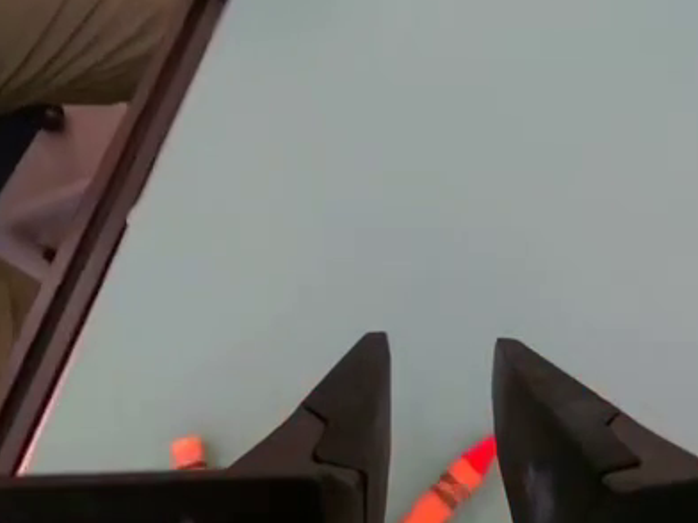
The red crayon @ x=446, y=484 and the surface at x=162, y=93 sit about 6.5 in from each other.
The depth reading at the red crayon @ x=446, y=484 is 5.9 in.
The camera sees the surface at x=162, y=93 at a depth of 8.5 in.
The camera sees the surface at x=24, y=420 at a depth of 7.1 in.
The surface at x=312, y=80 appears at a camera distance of 8.1 in.
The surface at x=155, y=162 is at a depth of 8.1 in.
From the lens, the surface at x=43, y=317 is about 7.4 in away.
